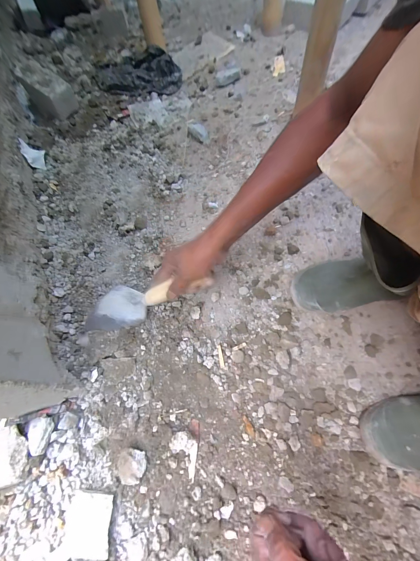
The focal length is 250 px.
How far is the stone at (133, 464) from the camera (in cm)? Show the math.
Opposite edges: (131, 448), (131, 485)
True size: about 6.2 cm
Size in the image = 485 - 448 = 37 px
Depth = focal length * true size / size in the image = 250 * 6.2 / 37 = 41.9 cm
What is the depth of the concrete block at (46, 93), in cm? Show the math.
Opposite edges: (26, 60), (67, 117)
True size: about 21.1 cm
Size in the image = sqrt((67 - 26)^2 + (117 - 60)^2) = 70 px
Depth = focal length * true size / size in the image = 250 * 21.1 / 70 = 75.4 cm
